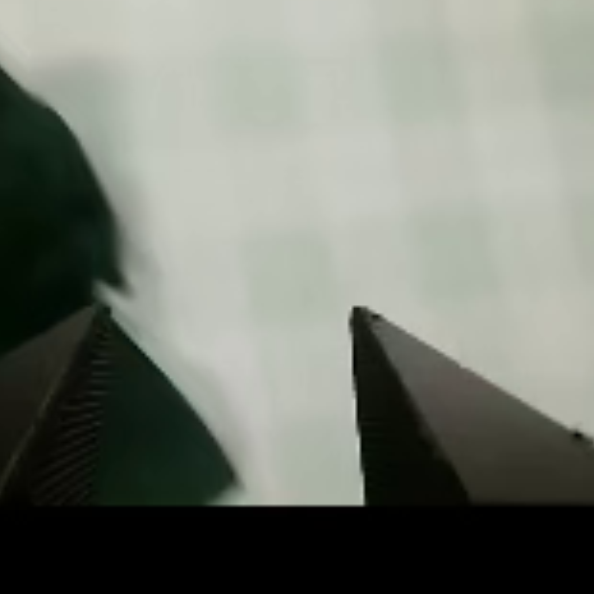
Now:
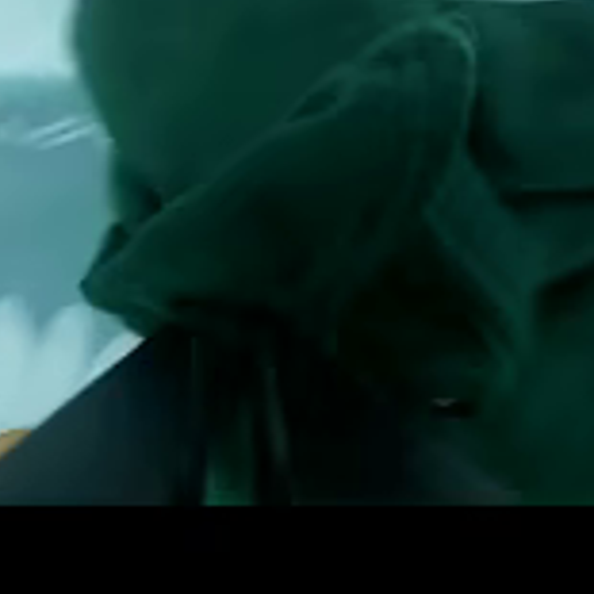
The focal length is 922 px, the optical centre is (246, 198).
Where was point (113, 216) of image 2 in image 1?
out of view
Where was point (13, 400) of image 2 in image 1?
out of view
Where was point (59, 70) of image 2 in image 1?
out of view
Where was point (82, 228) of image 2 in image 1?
out of view
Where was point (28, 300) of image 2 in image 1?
out of view
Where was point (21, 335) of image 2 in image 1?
out of view
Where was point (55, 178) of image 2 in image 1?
out of view
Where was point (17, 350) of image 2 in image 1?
out of view
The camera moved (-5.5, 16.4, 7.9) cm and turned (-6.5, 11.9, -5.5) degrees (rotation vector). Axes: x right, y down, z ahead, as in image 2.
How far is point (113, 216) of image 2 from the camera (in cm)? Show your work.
Match in image 1: out of view, so can't triangulate
Estimated depth ≈ 30.1 cm
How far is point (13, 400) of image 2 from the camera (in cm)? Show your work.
Match in image 1: out of view, so can't triangulate
Estimated depth ≈ 28.8 cm
